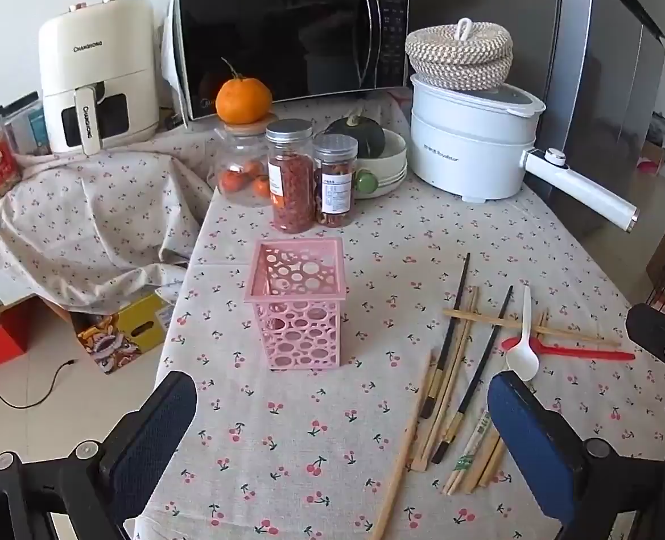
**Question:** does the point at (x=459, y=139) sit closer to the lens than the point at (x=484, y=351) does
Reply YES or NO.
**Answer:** NO

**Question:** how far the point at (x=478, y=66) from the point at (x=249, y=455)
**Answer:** 54.5 centimetres

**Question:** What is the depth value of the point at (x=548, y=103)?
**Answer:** 55.1 centimetres

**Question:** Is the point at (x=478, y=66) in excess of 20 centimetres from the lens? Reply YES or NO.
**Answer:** YES

